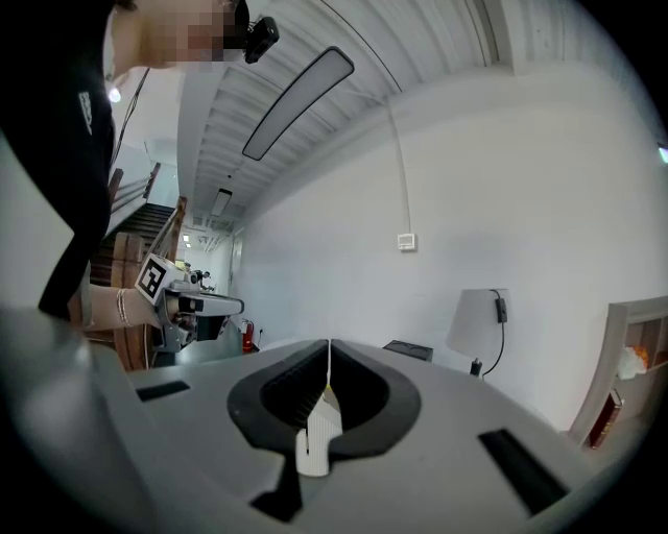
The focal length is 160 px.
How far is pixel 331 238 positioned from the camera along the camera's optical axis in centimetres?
118.7

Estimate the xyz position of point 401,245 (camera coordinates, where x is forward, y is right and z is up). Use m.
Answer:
(0.762, 0.361, 0.083)

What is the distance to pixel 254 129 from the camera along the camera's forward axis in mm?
1282

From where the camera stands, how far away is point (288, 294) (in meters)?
1.512

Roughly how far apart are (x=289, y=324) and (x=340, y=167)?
1514 mm

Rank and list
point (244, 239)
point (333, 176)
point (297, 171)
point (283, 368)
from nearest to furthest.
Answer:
point (283, 368), point (333, 176), point (297, 171), point (244, 239)

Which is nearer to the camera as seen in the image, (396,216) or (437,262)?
(437,262)

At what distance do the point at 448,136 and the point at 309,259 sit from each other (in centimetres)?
131.9

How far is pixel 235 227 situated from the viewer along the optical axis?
3.627 m

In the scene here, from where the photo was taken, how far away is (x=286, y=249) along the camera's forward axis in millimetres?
1644

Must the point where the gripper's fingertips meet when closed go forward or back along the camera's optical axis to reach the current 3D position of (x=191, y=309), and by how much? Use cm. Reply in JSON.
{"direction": "forward", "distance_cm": 8.3}

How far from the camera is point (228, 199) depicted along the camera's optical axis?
83.96 inches

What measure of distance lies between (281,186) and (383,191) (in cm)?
160.2

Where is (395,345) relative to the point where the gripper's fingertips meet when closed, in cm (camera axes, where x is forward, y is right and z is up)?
(56.4, 31.5, -35.1)

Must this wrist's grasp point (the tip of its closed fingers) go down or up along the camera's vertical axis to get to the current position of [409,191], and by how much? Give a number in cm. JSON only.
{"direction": "up", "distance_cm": 45.3}

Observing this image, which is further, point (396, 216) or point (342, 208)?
point (342, 208)

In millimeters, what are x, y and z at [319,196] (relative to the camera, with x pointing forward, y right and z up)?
(1356, -100, 591)

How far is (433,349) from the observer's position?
607 millimetres

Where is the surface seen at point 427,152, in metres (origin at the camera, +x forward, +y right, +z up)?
(0.718, 0.561, 0.635)

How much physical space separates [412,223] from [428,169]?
1.094 ft

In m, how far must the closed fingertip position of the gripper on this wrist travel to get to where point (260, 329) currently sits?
2.201

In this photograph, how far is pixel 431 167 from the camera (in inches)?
27.72

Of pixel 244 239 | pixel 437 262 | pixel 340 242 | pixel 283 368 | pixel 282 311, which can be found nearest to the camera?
pixel 283 368

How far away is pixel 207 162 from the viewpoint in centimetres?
163.7

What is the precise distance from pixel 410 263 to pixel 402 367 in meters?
0.788

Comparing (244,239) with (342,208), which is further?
(244,239)

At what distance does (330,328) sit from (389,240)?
28.52 inches
